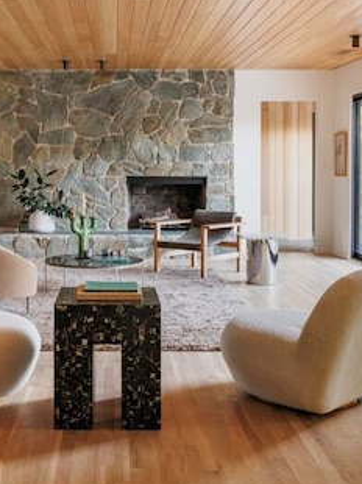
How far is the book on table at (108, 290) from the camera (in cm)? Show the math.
Opposite edges: (76, 290), (141, 291)
Real span ≈ 28.7 cm
Span in the image = √((141 − 76)² + (291 − 290)²) = 65 px
Focal length ≈ 650 px
Distance = focal length × real span ÷ span in the image = 650 × 28.7 ÷ 65 = 287.0 cm
